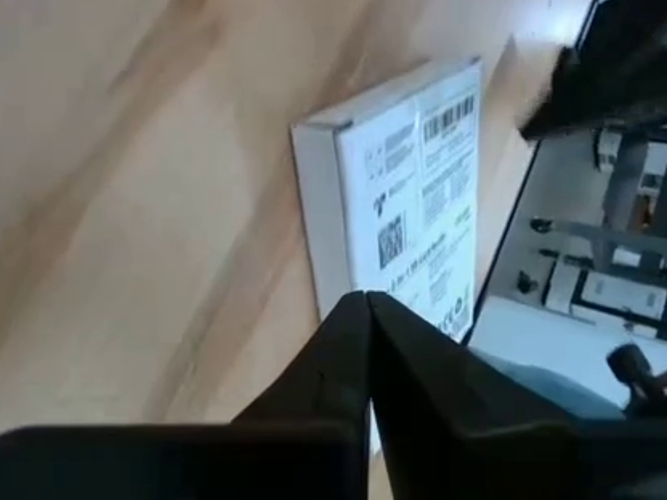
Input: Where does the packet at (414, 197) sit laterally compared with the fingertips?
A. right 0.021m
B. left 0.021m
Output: A
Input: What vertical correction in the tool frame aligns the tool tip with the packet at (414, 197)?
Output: up 0.006m
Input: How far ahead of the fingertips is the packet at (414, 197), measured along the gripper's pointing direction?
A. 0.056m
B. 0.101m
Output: A
